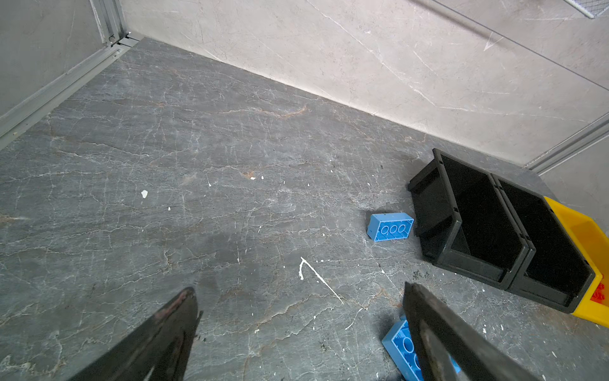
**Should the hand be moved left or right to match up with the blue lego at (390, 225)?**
Right.

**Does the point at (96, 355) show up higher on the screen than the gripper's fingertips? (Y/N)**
N.

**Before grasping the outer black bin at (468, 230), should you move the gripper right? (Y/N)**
Y.

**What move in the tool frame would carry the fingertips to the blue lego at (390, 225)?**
Right: 12.8 cm, down: 10.5 cm, forward: 18.7 cm.

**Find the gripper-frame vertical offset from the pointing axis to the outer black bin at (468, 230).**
Down: 15.8 cm.

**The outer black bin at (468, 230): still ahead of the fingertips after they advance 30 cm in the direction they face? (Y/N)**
N.

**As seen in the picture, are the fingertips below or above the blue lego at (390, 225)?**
Below.

